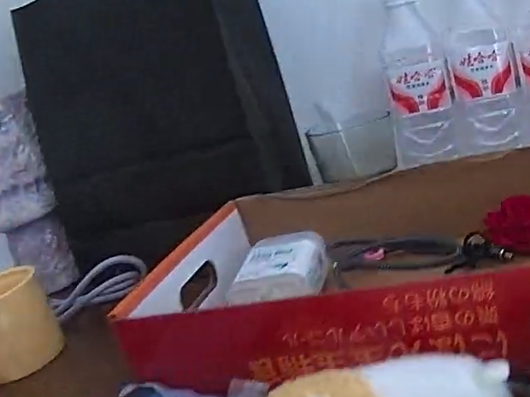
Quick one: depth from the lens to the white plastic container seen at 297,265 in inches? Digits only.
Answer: 18.8
